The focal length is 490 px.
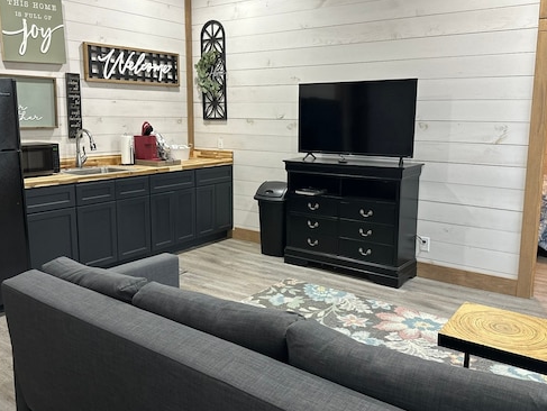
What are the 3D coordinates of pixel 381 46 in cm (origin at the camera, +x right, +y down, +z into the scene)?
(98, -144, 438)

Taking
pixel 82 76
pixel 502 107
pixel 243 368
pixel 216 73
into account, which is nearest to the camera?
pixel 243 368

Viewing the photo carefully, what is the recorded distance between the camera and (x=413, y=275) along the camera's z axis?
445 cm

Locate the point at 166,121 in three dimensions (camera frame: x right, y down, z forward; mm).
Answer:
(-1219, -958, 5536)

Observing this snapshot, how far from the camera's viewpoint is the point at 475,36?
3.92 m

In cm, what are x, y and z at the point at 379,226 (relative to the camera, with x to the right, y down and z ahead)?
(91, 18, 421)

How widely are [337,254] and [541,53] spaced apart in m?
2.30

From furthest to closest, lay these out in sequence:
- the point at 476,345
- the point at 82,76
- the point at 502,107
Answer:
1. the point at 82,76
2. the point at 502,107
3. the point at 476,345

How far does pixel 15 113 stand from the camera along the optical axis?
335 cm

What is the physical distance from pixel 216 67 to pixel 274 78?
806mm

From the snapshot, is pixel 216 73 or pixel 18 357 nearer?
pixel 18 357

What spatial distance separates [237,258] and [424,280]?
1802 millimetres

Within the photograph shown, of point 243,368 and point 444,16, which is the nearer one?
point 243,368

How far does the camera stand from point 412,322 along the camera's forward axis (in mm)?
3453

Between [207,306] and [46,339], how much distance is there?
0.72 m

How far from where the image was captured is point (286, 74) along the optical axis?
501cm

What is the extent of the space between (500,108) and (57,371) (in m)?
3.58

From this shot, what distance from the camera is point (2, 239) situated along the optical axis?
3424 mm

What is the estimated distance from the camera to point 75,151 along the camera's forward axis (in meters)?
4.64

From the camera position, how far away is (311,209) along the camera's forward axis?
460 centimetres

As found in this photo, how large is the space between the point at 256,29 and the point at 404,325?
338cm

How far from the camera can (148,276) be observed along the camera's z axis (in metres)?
2.61

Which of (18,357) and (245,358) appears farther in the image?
(18,357)
